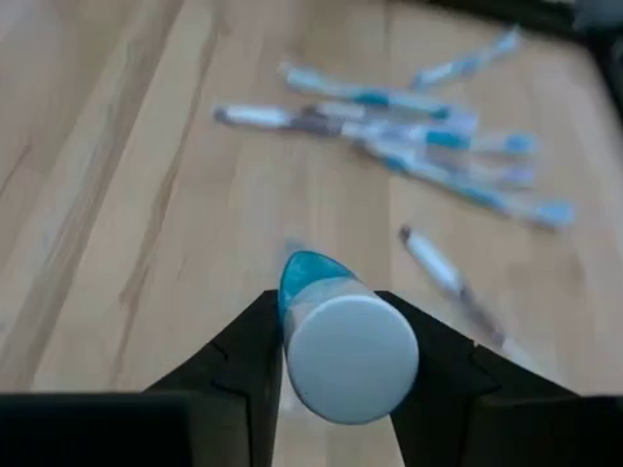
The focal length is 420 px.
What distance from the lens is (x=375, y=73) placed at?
18.26 inches

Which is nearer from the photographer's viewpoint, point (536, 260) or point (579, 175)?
point (536, 260)

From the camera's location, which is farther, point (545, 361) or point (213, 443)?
point (545, 361)

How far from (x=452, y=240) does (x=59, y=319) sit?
315 mm

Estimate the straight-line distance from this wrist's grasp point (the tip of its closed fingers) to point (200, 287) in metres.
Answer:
0.207

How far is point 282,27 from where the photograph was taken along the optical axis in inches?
18.20

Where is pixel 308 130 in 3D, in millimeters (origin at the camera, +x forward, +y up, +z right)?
(397, 98, -4)

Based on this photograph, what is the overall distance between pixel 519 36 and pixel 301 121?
0.370 m

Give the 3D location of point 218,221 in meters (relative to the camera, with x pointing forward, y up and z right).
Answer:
(0.327, 0.010, -0.074)

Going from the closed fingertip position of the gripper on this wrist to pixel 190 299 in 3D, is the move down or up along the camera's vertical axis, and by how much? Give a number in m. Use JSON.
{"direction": "down", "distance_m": 0.028}

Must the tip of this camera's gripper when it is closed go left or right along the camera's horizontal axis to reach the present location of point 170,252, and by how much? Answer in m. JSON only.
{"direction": "left", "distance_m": 0.109}

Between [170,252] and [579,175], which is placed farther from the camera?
[579,175]

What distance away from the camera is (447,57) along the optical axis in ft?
1.674

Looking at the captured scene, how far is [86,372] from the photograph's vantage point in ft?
0.826

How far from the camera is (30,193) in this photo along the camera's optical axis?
29.7 cm

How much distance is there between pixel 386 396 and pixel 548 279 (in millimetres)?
364

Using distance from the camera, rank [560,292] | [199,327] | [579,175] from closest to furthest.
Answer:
[199,327]
[560,292]
[579,175]

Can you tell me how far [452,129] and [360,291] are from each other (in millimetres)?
408

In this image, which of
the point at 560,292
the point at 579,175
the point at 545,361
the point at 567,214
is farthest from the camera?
the point at 579,175

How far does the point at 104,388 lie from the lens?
25.0cm

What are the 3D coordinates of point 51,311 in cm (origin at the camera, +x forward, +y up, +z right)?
(26.3, -5.2, -17.2)

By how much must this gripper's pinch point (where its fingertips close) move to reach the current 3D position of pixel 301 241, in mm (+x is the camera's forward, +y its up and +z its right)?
(228, 12, -12)

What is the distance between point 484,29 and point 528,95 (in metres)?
0.119

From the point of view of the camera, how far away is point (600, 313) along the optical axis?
377mm

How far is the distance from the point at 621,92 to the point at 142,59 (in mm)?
567

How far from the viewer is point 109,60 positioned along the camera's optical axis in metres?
0.379

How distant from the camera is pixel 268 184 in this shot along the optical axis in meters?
0.355
